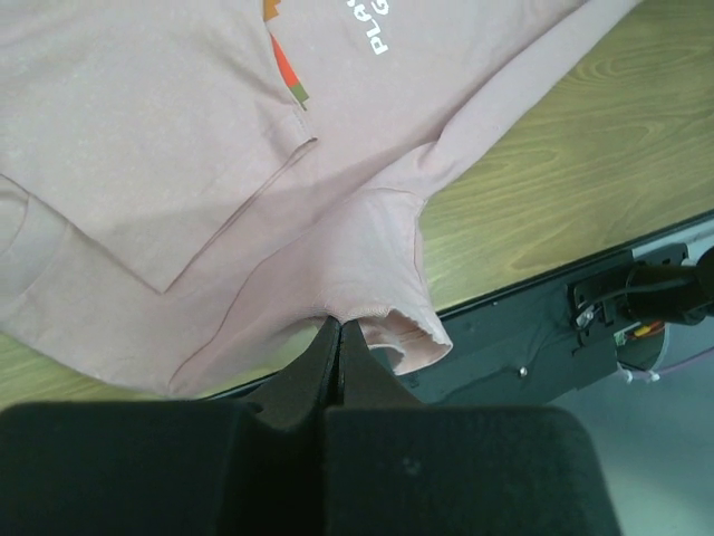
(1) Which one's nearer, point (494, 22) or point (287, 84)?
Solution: point (287, 84)
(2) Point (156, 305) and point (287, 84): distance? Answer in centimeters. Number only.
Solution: 18.5
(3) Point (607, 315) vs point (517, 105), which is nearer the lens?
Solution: point (517, 105)
